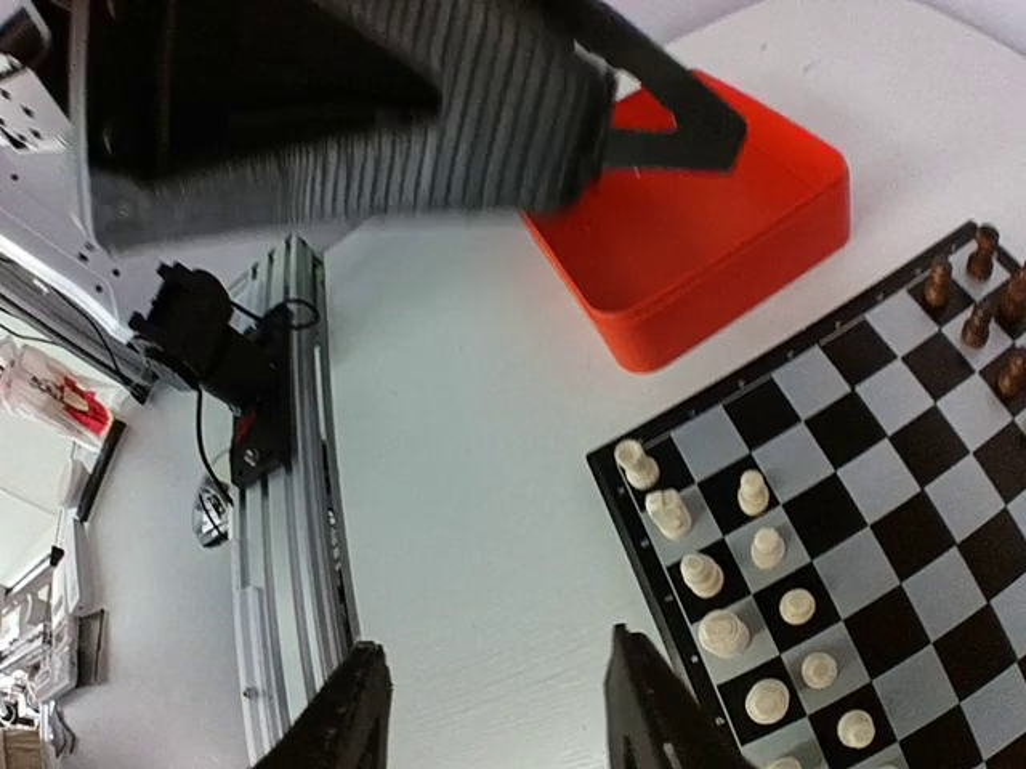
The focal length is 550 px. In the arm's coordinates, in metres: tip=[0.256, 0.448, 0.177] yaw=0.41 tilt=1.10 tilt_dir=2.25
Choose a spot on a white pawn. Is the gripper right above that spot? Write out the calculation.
White pawn: at (635, 463)
Spot straight below the gripper: (669, 675)
Offset right in the image: about 0.001 m
Offset up in the image: about 0.098 m
Image right, in the arm's axes = (cos(yaw), sin(yaw)) = (cos(0.41), sin(0.41)) = (0.917, 0.399)
Image up, in the arm's axes = (-sin(yaw), cos(yaw)) = (-0.399, 0.917)
Move = offset right * image right + offset up * image up = 0.001 * (0.917, 0.399) + 0.098 * (-0.399, 0.917) = (-0.038, 0.090) m
Target = tip + move = (0.256, 0.448) + (-0.038, 0.090) = (0.218, 0.538) m
Distance to move = sqrt((-0.038)^2 + 0.090^2) = 0.098 m
Lined up (within 0.02 m)? 0.098 >= 0.02, so no
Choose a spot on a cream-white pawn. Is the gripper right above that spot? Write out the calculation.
Cream-white pawn: at (754, 495)
Spot straight below the gripper: (669, 675)
Offset right in the image: about 0.051 m
Offset up in the image: about 0.076 m
Image right, in the arm's axes = (cos(yaw), sin(yaw)) = (cos(0.41), sin(0.41)) = (0.917, 0.399)
Image up, in the arm's axes = (-sin(yaw), cos(yaw)) = (-0.399, 0.917)
Move = offset right * image right + offset up * image up = 0.051 * (0.917, 0.399) + 0.076 * (-0.399, 0.917) = (0.016, 0.090) m
Target = tip + move = (0.256, 0.448) + (0.016, 0.090) = (0.272, 0.538) m
Distance to move = sqrt(0.016^2 + 0.090^2) = 0.091 m
Lined up (within 0.02 m)? 0.091 >= 0.02, so no
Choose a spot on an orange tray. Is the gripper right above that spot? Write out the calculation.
Orange tray: at (664, 255)
Spot straight below the gripper: (669, 675)
Offset right in the image: about 0.035 m
Offset up in the image: about 0.259 m
Image right, in the arm's axes = (cos(yaw), sin(yaw)) = (cos(0.41), sin(0.41)) = (0.917, 0.399)
Image up, in the arm's axes = (-sin(yaw), cos(yaw)) = (-0.399, 0.917)
Move = offset right * image right + offset up * image up = 0.035 * (0.917, 0.399) + 0.259 * (-0.399, 0.917) = (-0.071, 0.251) m
Target = tip + move = (0.256, 0.448) + (-0.071, 0.251) = (0.185, 0.699) m
Distance to move = sqrt((-0.071)^2 + 0.251^2) = 0.261 m
Lined up (within 0.02 m)? 0.261 >= 0.02, so no
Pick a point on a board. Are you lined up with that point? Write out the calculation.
Board: at (874, 425)
Spot straight below the gripper: (669, 675)
Offset right in the image: about 0.120 m
Offset up in the image: about 0.096 m
Image right, in the arm's axes = (cos(yaw), sin(yaw)) = (cos(0.41), sin(0.41)) = (0.917, 0.399)
Image up, in the arm's axes = (-sin(yaw), cos(yaw)) = (-0.399, 0.917)
Move = offset right * image right + offset up * image up = 0.120 * (0.917, 0.399) + 0.096 * (-0.399, 0.917) = (0.072, 0.136) m
Target = tip + move = (0.256, 0.448) + (0.072, 0.136) = (0.328, 0.584) m
Distance to move = sqrt(0.072^2 + 0.136^2) = 0.154 m
Lined up (within 0.02 m)? 0.154 >= 0.02, so no
